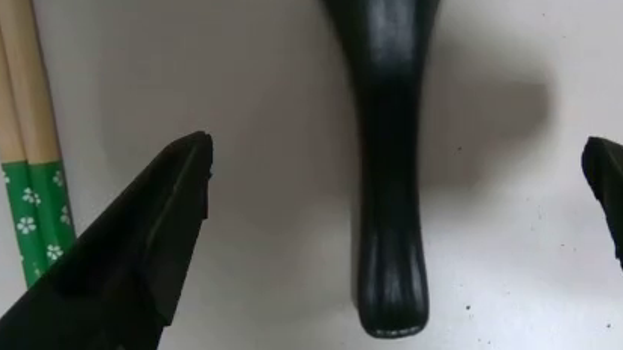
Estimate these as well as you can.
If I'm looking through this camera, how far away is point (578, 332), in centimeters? About 16.9 cm
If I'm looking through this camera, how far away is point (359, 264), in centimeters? About 15.8 cm
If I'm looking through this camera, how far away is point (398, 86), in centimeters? About 13.8 cm
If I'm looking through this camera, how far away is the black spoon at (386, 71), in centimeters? About 13.7 cm
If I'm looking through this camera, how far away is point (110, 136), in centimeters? About 15.8 cm
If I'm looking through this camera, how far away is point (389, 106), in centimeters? About 14.0 cm
